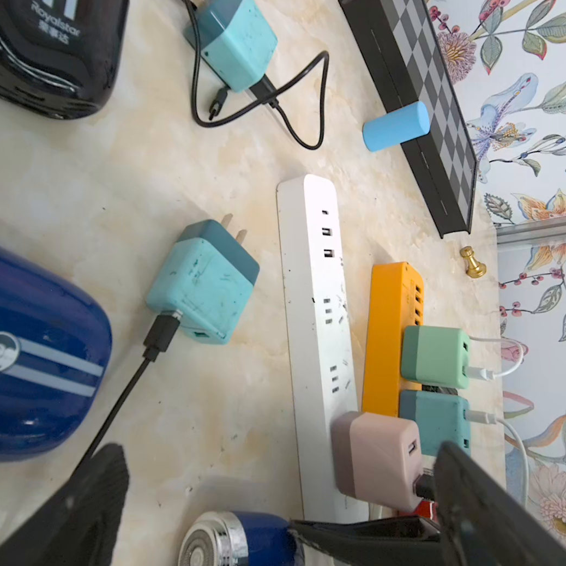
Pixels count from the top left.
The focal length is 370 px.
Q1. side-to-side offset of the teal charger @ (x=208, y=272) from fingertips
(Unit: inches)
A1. left by 1.3 in

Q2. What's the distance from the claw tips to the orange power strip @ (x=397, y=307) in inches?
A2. roughly 9.6 in

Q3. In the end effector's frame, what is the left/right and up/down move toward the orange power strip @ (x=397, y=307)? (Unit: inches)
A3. right by 4.0 in, down by 3.6 in

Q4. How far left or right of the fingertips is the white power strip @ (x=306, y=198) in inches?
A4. right by 0.6 in

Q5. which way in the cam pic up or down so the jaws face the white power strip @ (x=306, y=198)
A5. up

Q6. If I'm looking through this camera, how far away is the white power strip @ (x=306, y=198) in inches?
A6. roughly 9.5 in

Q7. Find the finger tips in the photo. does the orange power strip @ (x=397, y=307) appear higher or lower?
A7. higher

